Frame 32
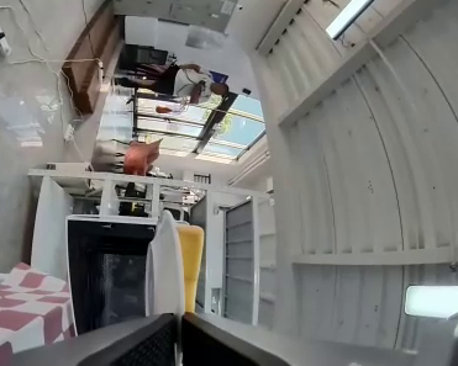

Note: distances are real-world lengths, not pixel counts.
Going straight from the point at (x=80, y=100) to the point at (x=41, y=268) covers 1.80 meters.
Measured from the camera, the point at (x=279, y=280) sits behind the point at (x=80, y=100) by 0.50 meters.
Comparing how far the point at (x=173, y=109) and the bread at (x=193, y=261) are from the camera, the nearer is the bread at (x=193, y=261).
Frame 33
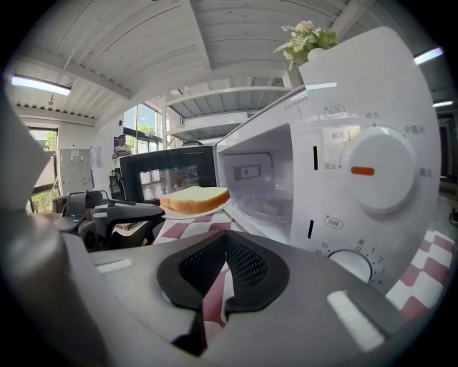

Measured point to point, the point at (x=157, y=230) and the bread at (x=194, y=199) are 0.08 meters apart.
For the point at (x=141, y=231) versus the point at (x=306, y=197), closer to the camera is the point at (x=306, y=197).
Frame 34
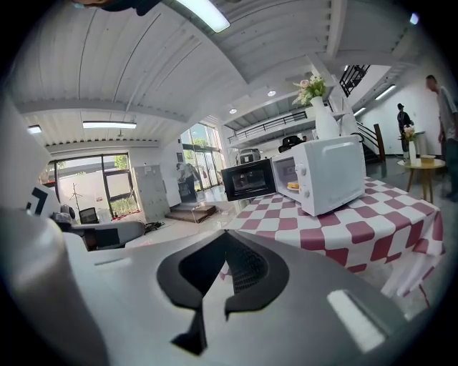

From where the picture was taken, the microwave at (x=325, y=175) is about 0.26 meters away.
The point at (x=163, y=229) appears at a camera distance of 2.32 meters.
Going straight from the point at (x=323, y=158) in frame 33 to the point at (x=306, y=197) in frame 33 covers 0.05 meters.
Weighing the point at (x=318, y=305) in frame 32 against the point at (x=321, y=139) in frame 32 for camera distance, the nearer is the point at (x=318, y=305) in frame 32.
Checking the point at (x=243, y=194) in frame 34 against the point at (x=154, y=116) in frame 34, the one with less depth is the point at (x=243, y=194) in frame 34.
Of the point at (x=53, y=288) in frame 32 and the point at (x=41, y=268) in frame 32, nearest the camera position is the point at (x=53, y=288) in frame 32.
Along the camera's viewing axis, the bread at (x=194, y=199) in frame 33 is 0.17 meters out.
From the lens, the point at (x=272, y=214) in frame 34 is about 0.43 meters away.
